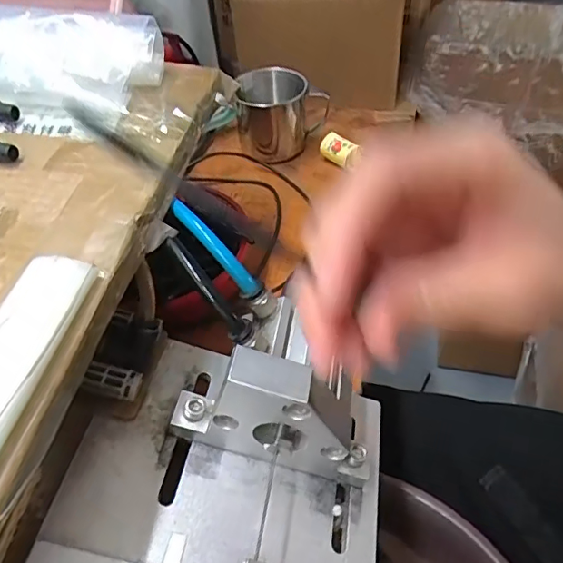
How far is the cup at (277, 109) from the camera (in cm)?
51.2
